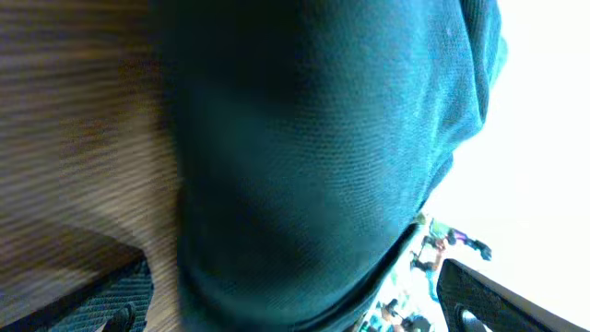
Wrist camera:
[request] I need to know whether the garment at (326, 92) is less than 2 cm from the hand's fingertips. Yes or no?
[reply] No
